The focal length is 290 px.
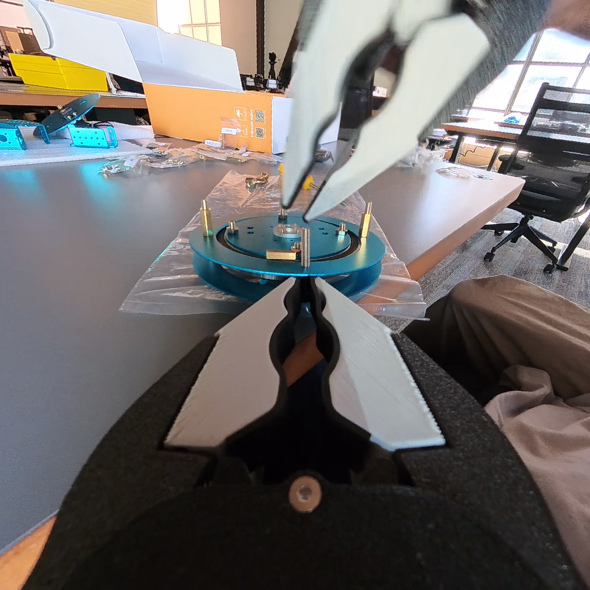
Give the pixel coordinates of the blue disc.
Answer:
[266, 241]

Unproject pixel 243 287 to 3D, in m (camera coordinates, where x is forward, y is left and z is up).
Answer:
(0.152, 0.026, 0.003)

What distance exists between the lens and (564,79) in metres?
4.18

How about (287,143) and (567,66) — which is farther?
(567,66)

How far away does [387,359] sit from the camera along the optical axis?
84mm

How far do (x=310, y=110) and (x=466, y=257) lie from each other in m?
2.22

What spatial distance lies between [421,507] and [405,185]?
1.512 feet

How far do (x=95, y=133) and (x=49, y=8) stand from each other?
0.39 metres

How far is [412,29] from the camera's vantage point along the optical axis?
126mm

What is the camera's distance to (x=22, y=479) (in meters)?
0.09

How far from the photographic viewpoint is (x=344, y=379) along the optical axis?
0.08 meters

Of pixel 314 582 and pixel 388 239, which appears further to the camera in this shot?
pixel 388 239

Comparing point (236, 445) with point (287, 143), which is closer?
point (236, 445)

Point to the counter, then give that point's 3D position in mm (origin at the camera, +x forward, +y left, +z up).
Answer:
(38, 296), at (168, 140, -1)

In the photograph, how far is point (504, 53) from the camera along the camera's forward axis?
11.4cm

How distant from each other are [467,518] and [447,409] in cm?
2.6

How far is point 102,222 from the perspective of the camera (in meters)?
0.25

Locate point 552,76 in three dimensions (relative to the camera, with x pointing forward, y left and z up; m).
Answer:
(4.220, -3.815, 3.217)

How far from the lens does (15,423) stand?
108 mm
